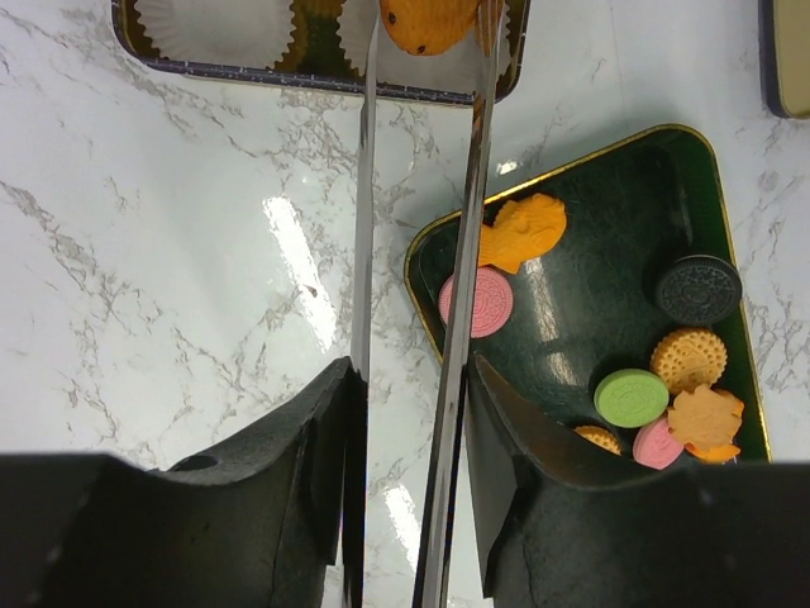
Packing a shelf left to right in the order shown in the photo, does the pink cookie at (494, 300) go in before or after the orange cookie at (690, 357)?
Before
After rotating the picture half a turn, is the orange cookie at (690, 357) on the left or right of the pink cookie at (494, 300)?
Left
